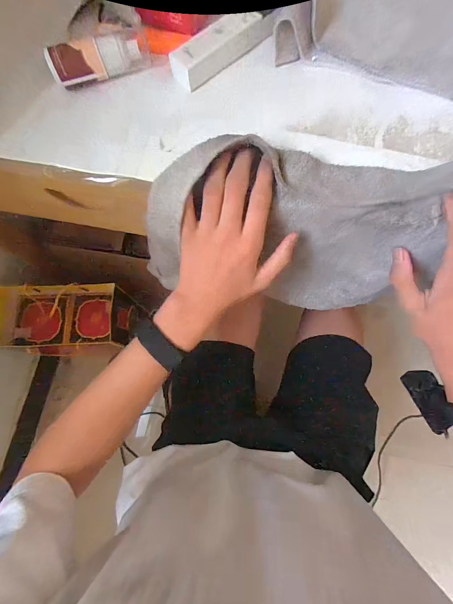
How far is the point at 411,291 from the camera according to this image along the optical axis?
0.947 feet

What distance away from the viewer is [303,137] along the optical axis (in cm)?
28.2

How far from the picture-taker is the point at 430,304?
284 mm

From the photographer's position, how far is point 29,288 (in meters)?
0.648

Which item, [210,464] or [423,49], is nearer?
[423,49]

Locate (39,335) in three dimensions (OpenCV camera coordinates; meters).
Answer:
(-0.446, 0.081, 0.699)

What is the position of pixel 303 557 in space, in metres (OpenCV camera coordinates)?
(0.070, 0.232, 0.266)

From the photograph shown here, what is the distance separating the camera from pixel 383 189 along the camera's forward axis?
0.263 m

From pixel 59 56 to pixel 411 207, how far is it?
0.349 m

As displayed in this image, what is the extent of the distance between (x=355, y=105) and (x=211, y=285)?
229 mm

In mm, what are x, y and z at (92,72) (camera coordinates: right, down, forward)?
(-128, -219, 280)

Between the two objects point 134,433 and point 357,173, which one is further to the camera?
point 134,433

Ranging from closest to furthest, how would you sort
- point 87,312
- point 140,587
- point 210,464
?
point 140,587 → point 210,464 → point 87,312

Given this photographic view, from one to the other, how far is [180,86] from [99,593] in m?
0.431

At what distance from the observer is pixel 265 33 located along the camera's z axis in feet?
0.977

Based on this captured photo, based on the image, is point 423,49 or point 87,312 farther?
point 87,312

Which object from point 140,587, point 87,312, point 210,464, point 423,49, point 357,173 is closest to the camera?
point 140,587

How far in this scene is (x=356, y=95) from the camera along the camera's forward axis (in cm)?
29.1

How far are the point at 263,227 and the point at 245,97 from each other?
0.460 ft

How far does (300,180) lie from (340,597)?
34.7 cm

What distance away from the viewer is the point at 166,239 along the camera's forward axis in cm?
30.6

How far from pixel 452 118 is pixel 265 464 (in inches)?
17.78

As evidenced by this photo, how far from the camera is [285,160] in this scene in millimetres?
259
